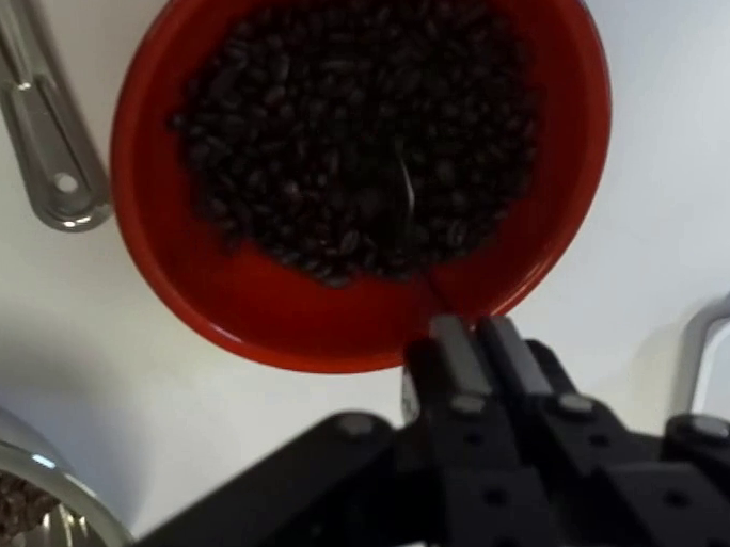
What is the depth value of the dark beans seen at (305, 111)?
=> 0.262 m.
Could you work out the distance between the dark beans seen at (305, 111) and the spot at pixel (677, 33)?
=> 0.153 m.
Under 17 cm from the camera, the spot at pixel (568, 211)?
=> No.
